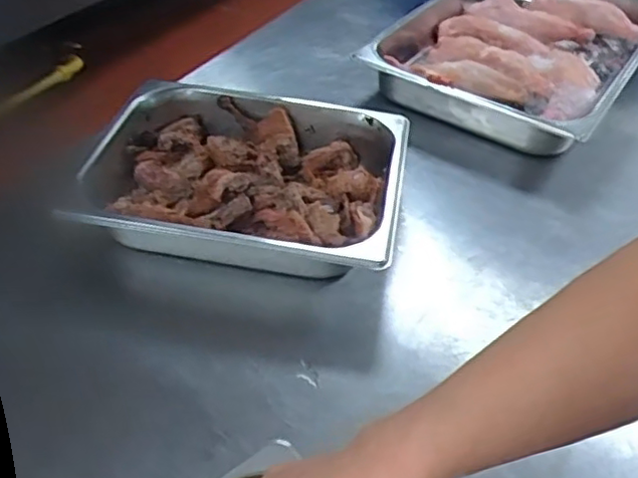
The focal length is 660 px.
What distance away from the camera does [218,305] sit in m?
0.633

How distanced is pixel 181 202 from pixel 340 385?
24.9cm

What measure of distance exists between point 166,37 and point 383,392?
2.260 meters

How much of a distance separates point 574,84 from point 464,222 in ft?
1.014

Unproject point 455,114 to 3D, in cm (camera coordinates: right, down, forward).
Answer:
(17.6, -16.0, 84.7)

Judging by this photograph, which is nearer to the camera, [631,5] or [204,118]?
[204,118]

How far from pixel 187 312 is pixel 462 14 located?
68.4 centimetres

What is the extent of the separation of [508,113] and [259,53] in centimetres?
38.3

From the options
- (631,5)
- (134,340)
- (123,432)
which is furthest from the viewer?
(631,5)

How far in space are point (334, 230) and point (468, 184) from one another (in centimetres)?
22.2

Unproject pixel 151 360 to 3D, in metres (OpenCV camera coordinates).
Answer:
(-0.145, 0.105, 0.567)

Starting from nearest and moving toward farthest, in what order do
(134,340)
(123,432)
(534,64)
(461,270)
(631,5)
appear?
(123,432)
(134,340)
(461,270)
(534,64)
(631,5)

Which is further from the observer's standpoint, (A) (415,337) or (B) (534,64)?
(B) (534,64)

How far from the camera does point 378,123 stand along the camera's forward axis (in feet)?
2.447

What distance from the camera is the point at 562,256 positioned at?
2.296 ft

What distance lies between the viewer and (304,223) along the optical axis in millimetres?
646

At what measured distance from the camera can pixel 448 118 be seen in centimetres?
85.8

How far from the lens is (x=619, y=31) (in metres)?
1.058

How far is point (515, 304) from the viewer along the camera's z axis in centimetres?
63.8

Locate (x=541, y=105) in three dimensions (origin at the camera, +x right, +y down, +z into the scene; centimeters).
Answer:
(29.8, -17.8, 88.0)

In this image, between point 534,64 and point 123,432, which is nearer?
point 123,432

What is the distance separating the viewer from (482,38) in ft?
3.188

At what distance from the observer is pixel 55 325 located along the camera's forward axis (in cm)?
63.9
